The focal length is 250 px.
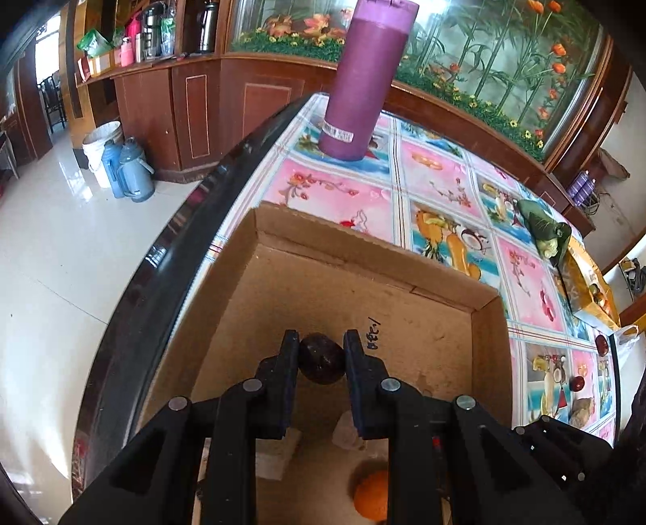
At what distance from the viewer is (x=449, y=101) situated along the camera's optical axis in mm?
832

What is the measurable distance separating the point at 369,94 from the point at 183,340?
27.4 centimetres

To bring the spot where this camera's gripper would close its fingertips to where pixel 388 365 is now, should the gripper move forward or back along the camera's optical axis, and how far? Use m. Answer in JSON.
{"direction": "forward", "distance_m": 0.020}

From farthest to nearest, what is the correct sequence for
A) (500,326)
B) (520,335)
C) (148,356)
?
(520,335) → (500,326) → (148,356)

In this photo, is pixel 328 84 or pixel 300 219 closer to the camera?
pixel 300 219

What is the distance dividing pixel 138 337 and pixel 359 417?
5.81 inches

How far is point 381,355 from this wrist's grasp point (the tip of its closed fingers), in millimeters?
50

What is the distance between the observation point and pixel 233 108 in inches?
38.70

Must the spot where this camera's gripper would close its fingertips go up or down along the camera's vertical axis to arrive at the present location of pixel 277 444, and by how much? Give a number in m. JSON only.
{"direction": "down", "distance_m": 0.060}

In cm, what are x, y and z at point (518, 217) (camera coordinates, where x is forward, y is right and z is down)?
(33.5, 35.3, -9.8)

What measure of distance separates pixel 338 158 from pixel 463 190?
7.96 inches

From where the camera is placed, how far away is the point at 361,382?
0.08m

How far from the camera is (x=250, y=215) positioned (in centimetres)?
15.7

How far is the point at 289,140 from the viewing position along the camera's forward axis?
0.27 metres

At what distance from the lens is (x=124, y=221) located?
101.6 centimetres

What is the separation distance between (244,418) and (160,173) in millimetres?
1552

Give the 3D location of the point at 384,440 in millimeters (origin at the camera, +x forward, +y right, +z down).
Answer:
(122, 38, 102)

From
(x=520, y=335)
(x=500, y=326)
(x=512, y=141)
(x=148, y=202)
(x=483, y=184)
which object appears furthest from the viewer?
(x=148, y=202)

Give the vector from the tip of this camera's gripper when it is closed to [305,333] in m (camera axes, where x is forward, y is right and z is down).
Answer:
(0.021, -0.010, 0.004)

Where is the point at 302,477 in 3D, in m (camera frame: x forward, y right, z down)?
(0.103, -0.011, 0.114)

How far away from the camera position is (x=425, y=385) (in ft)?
0.49

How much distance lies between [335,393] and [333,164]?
0.24 metres

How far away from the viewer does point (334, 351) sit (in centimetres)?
11.6

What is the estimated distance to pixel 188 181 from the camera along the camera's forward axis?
1.23 metres

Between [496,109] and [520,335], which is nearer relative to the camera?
[520,335]

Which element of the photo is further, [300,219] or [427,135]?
[427,135]

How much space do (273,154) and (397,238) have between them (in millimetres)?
157
